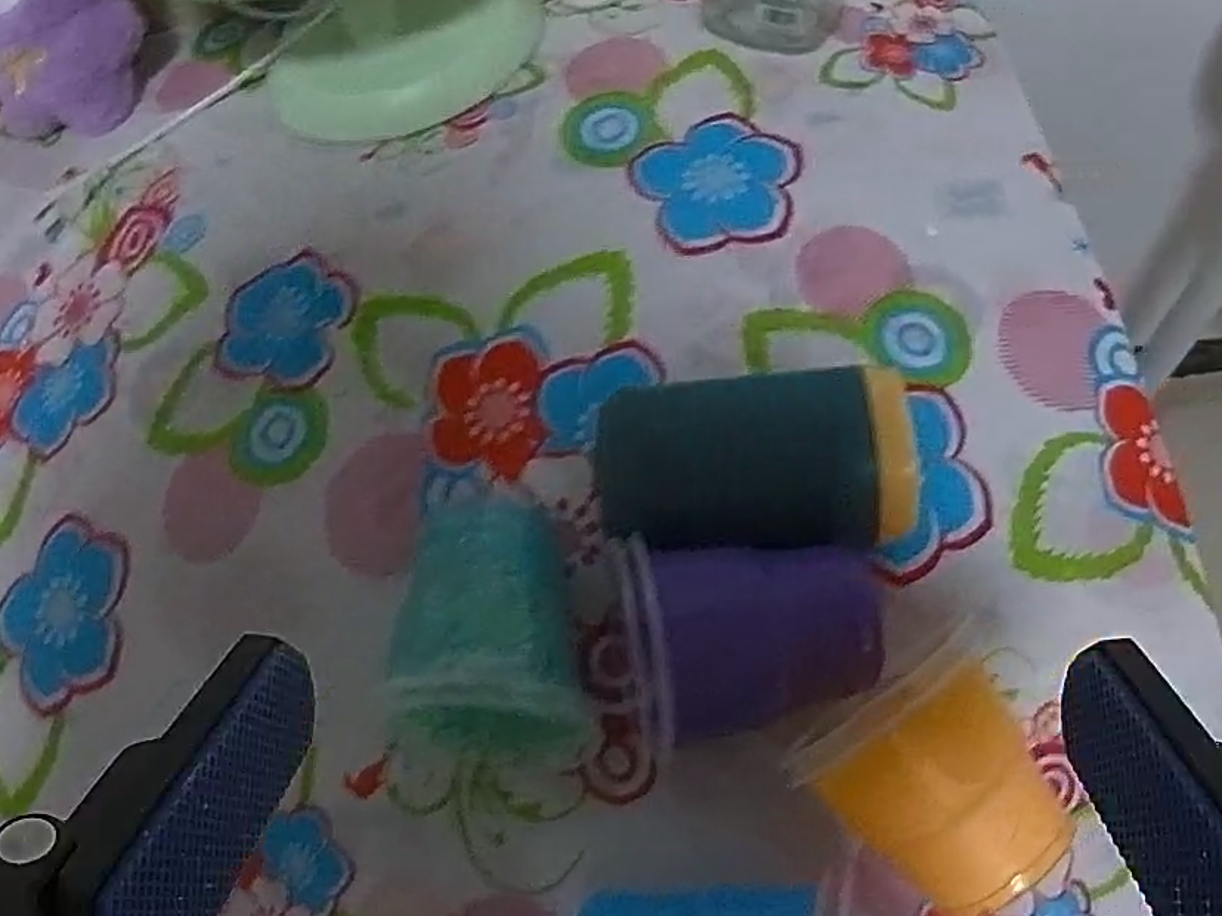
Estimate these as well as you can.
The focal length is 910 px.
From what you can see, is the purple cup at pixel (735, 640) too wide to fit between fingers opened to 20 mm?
Yes
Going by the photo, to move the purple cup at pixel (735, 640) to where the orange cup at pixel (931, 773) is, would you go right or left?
Right
